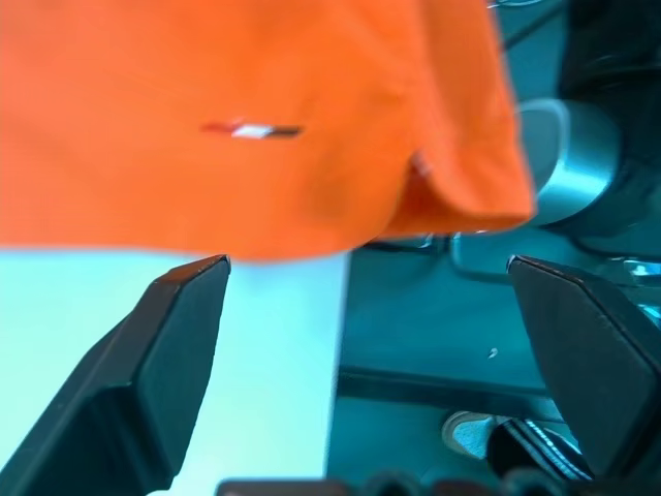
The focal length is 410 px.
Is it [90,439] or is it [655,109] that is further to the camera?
[655,109]

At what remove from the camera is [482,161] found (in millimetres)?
156

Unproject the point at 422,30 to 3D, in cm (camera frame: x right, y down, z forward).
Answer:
(3.5, -8.3, 15.2)

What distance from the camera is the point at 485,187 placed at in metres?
0.154

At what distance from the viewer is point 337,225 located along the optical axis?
0.158 m

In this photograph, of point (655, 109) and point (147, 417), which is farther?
point (655, 109)

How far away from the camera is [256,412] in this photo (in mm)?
160

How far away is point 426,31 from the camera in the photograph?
0.508ft

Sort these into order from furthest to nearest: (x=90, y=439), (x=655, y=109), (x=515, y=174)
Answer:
(x=655, y=109) → (x=515, y=174) → (x=90, y=439)

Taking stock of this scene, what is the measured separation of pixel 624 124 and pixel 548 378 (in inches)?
9.64

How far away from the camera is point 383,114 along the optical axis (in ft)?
0.492

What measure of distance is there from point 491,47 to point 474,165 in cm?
4.8

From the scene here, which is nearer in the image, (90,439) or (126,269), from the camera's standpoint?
(90,439)

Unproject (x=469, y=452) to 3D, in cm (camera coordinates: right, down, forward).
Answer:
(28.6, 41.9, 83.0)

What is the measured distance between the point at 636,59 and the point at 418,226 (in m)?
0.202

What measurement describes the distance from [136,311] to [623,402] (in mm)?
83

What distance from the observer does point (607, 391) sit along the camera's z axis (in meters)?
0.068

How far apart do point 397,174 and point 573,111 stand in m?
0.173

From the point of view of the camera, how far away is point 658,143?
0.255 meters

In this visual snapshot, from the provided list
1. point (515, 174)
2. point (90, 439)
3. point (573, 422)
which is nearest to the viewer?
point (90, 439)

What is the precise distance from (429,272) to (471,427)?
1.094 ft

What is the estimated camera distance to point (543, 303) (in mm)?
89

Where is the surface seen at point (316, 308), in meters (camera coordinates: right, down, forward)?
(-0.006, 0.023, 0.160)
